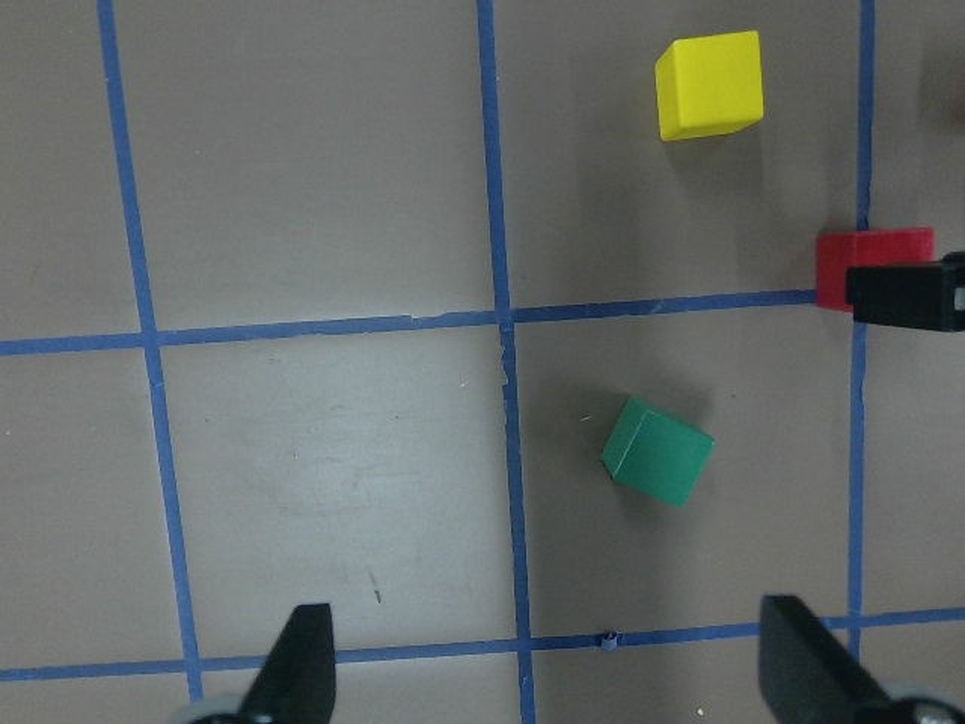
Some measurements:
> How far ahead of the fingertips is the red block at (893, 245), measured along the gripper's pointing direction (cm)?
roughly 26.9 cm
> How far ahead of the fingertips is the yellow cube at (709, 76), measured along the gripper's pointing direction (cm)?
roughly 26.6 cm
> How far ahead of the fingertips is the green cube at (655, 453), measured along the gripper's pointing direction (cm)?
roughly 27.5 cm
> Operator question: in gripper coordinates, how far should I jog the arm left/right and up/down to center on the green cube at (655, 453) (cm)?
right 9.3 cm, down 2.7 cm
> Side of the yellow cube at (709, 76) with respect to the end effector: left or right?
right
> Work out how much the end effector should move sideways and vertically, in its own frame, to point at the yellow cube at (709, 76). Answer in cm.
right 11.7 cm, up 19.8 cm
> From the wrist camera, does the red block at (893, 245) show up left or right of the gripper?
right
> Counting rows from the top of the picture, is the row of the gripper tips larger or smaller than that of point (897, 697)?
smaller
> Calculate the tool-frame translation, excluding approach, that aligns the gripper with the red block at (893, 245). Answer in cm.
right 23.2 cm, up 10.1 cm
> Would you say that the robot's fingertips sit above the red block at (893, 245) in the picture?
no
